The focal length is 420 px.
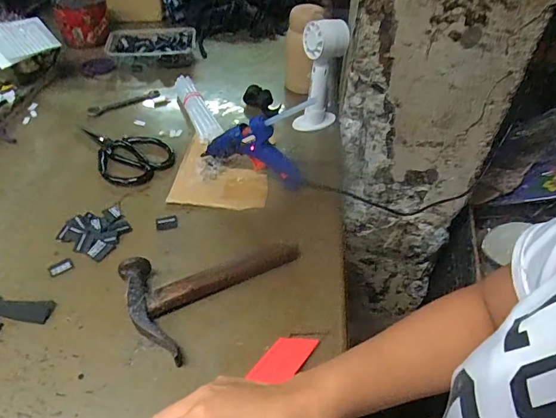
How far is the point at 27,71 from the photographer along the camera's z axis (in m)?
0.74

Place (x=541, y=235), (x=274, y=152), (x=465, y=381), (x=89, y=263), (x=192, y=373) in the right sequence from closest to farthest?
(x=465, y=381) → (x=541, y=235) → (x=192, y=373) → (x=89, y=263) → (x=274, y=152)

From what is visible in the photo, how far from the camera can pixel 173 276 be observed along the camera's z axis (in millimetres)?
464

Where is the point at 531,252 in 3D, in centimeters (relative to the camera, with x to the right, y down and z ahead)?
(20.1, 3.4, 33.2)

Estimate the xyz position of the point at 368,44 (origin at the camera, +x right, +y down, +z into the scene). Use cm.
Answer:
(11.3, -20.5, 52.2)

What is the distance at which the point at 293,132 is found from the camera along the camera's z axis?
0.70 metres

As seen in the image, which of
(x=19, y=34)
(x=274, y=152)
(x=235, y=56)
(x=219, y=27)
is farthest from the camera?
(x=219, y=27)

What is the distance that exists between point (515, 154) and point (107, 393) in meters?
0.78

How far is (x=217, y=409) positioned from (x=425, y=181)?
0.48 m

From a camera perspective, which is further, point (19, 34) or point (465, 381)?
point (19, 34)

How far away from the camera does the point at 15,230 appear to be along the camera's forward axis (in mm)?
511

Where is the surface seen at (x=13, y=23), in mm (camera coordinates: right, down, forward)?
(-441, -309, 698)

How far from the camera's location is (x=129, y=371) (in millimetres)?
385

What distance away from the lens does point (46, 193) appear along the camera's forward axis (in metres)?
0.56

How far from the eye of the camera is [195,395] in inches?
12.22

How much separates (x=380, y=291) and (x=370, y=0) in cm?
56.2

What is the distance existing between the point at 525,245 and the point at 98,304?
1.332 ft

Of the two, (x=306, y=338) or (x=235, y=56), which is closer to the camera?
(x=306, y=338)

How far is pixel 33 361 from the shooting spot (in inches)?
15.30

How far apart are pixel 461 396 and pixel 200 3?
956 mm

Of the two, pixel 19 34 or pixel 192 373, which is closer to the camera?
pixel 192 373

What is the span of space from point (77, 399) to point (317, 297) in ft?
0.80

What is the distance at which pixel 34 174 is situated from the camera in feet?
1.94
